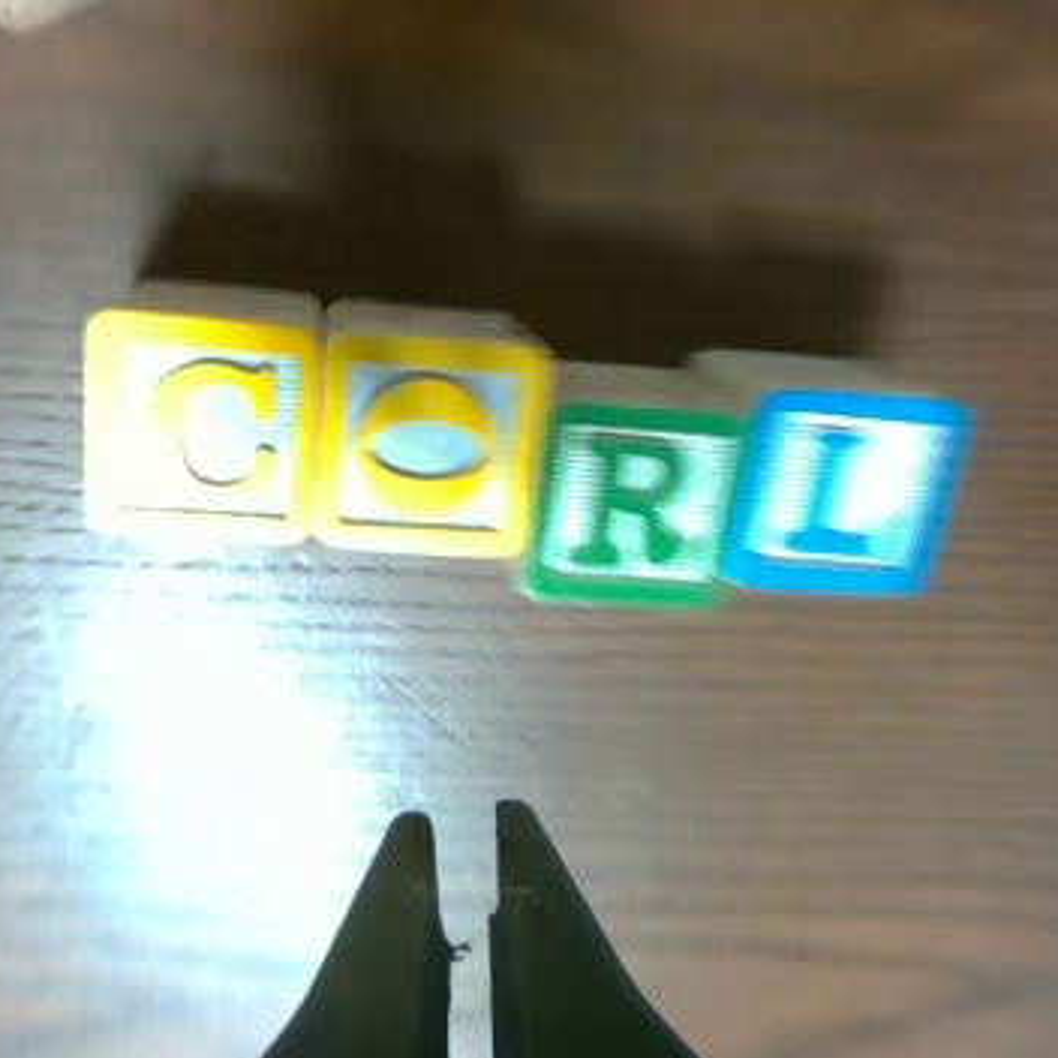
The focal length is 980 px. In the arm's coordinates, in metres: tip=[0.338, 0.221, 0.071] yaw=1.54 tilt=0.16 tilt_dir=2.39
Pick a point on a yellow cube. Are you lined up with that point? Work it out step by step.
Yellow cube: at (437, 377)
Where the gripper would land: (391, 595)
Gap right in the image ≈ 0.004 m
Gap up in the image ≈ 0.043 m
Image right, in the arm's axes = (cos(yaw), sin(yaw)) = (cos(1.54), sin(1.54)) = (0.031, 1.000)
Image up, in the arm's axes = (-sin(yaw), cos(yaw)) = (-1.000, 0.031)
Move = gap right × image right + gap up × image up = 0.004 × (0.031, 1.000) + 0.043 × (-1.000, 0.031) = (-0.043, 0.005) m
Goal = tip + move = (0.338, 0.221) + (-0.043, 0.005) = (0.295, 0.226) m
Length of the move = √((-0.043)² + 0.005²) = 0.043 m
Lined up (within 0.02 m)? 0.043 ≥ 0.02, so no
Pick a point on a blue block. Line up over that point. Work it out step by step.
Blue block: at (852, 455)
Where the gripper would land: (391, 595)
Gap right in the image ≈ 0.064 m
Gap up in the image ≈ 0.031 m
Image right, in the arm's axes = (cos(yaw), sin(yaw)) = (cos(1.54), sin(1.54)) = (0.031, 1.000)
Image up, in the arm's axes = (-sin(yaw), cos(yaw)) = (-1.000, 0.031)
Move = gap right × image right + gap up × image up = 0.064 × (0.031, 1.000) + 0.031 × (-1.000, 0.031) = (-0.029, 0.065) m
Goal = tip + move = (0.338, 0.221) + (-0.029, 0.065) = (0.309, 0.286) m
Length of the move = √((-0.029)² + 0.065²) = 0.071 m
Lined up already (within 0.02 m)? 0.071 ≥ 0.02, so no
